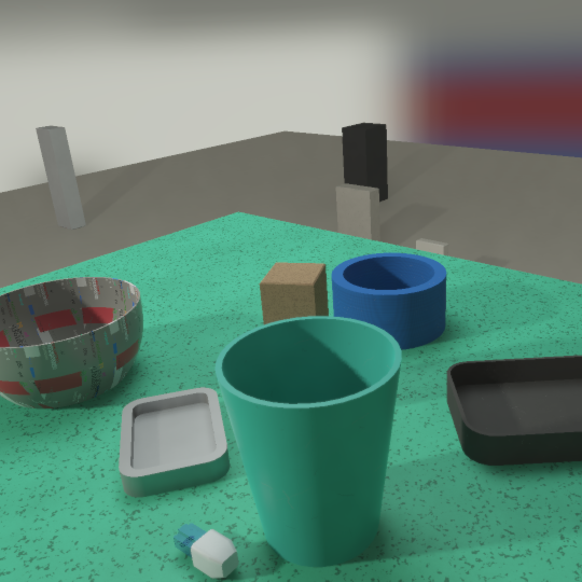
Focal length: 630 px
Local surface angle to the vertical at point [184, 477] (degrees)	0
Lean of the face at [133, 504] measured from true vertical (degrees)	90
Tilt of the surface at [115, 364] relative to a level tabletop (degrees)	72
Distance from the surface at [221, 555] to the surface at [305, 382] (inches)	3.7
